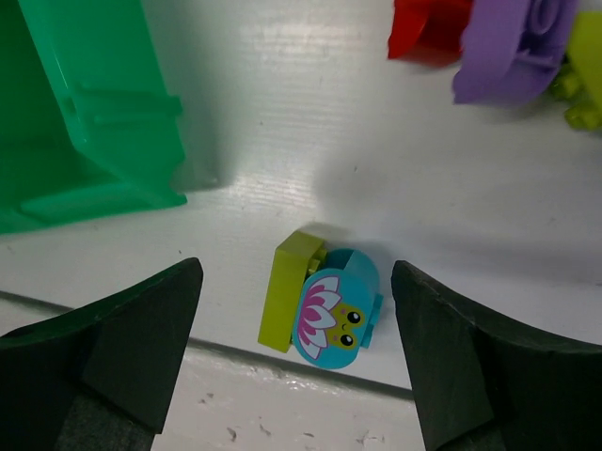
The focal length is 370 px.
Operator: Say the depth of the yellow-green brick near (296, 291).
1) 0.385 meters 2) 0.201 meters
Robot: 2) 0.201 meters
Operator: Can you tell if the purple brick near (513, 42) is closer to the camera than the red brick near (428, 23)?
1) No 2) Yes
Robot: 2) Yes
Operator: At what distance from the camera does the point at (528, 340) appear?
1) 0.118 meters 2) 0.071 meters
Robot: 2) 0.071 meters
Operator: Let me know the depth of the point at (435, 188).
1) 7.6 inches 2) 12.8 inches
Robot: 1) 7.6 inches
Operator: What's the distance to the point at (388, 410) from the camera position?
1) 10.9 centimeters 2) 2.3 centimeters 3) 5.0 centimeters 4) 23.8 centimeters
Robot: 4) 23.8 centimeters
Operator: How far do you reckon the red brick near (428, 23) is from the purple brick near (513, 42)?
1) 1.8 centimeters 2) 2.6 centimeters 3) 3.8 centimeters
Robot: 3) 3.8 centimeters
